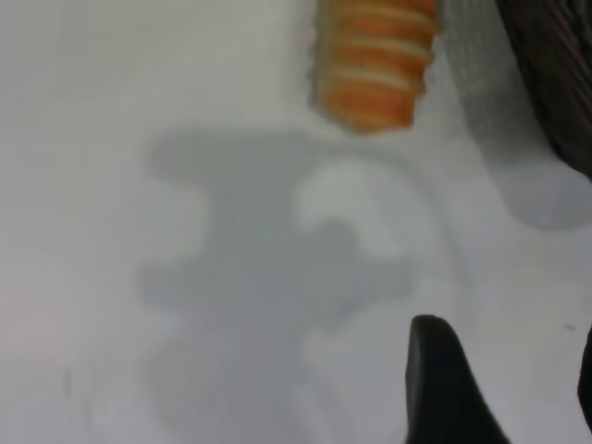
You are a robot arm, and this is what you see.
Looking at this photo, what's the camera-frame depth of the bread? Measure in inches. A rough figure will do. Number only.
11
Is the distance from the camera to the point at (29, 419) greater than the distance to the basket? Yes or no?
yes
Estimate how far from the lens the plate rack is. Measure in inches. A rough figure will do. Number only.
not in view
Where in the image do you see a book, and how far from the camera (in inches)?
not in frame
